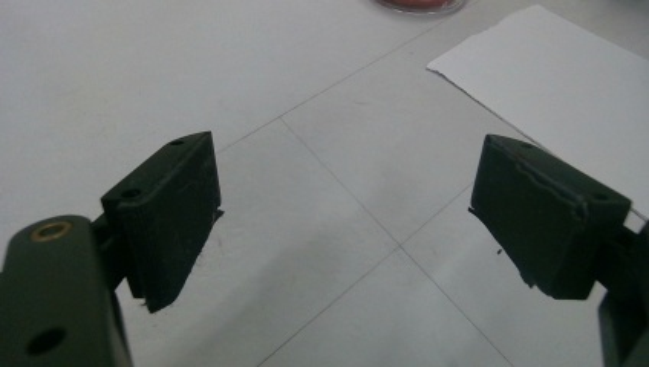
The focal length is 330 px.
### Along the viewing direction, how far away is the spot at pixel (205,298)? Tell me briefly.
About 5.2 in.

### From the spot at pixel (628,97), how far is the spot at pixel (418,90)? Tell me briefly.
Roughly 4.7 in in a straight line.

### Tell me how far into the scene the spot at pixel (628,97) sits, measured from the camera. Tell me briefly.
Depth: 7.5 in.

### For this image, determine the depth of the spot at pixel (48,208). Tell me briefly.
5.9 in or so.

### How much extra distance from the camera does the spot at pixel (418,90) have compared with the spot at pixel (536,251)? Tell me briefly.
The spot at pixel (418,90) is 4.5 in farther back.

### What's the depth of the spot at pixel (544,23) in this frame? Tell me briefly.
Somewhere near 8.7 in.

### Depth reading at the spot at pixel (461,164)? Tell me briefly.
6.5 in from the camera.

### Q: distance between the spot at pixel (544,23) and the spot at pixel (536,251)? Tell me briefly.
Estimated: 8.5 in.

